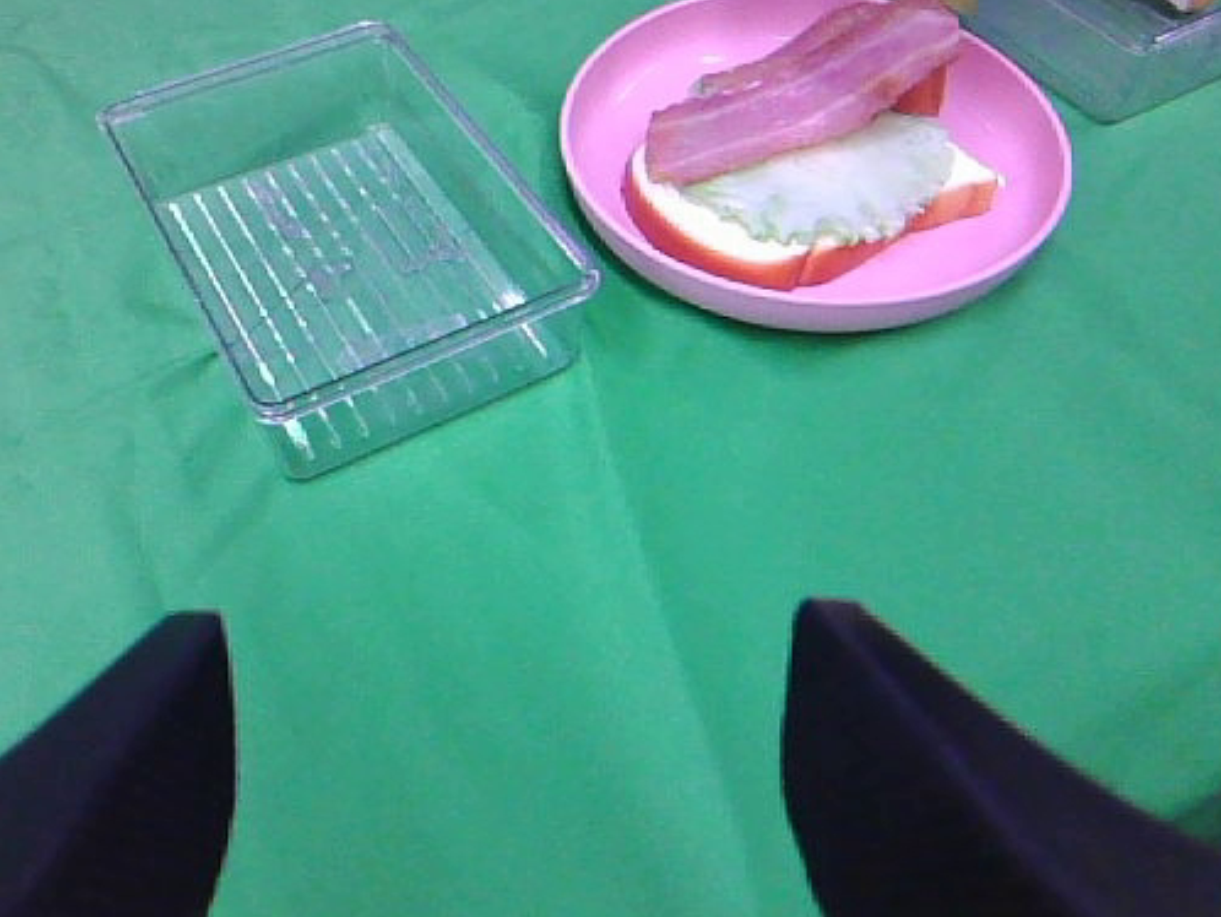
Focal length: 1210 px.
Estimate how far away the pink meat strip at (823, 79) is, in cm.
51.5
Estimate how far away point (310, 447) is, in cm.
43.0
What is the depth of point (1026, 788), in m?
0.083
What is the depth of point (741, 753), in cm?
36.8
